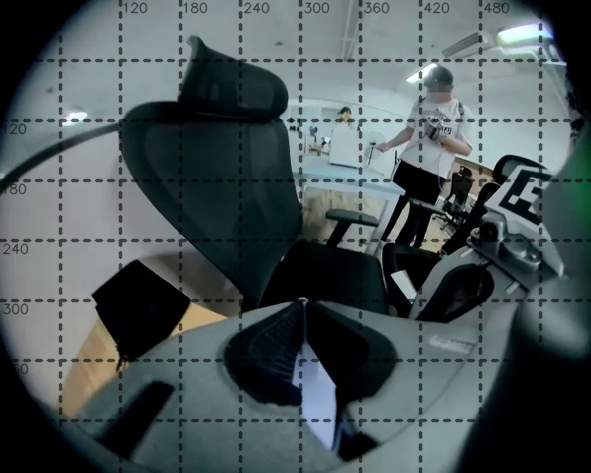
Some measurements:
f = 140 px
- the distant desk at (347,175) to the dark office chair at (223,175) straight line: 710 mm
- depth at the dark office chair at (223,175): 246 mm
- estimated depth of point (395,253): 682 mm
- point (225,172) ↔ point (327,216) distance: 473 mm
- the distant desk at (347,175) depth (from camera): 765 mm
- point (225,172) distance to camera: 251 mm
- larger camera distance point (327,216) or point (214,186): point (327,216)
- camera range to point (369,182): 708 mm
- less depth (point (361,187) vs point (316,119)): point (361,187)
